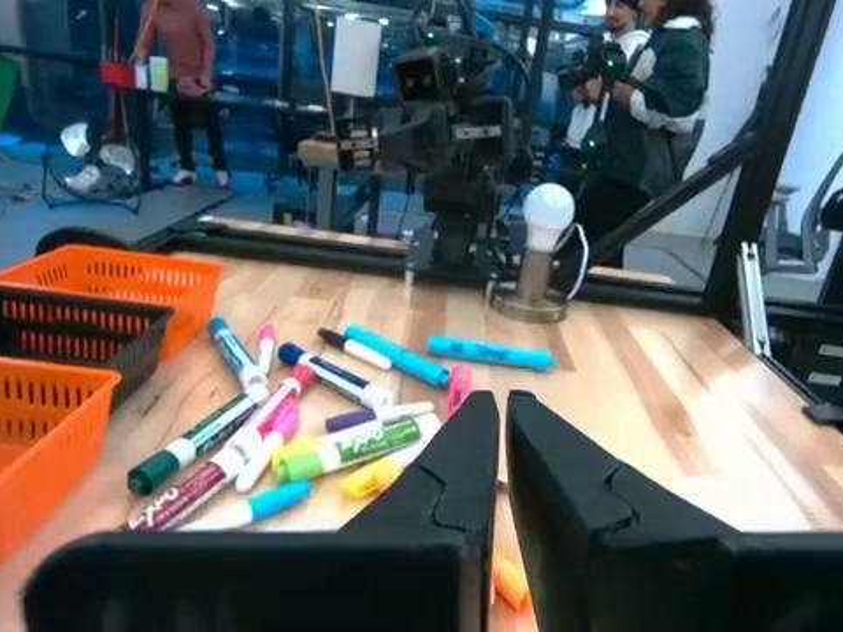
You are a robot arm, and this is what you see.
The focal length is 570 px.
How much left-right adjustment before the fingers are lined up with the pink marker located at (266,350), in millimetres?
172 mm left.
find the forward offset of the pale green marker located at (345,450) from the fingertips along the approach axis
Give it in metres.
0.221 m.
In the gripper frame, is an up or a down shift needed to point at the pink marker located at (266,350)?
Down.
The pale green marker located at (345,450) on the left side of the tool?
Yep.
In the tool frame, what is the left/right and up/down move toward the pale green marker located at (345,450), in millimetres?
80 mm left; 149 mm down.
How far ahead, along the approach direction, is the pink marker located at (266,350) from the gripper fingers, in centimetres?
35.6 cm.
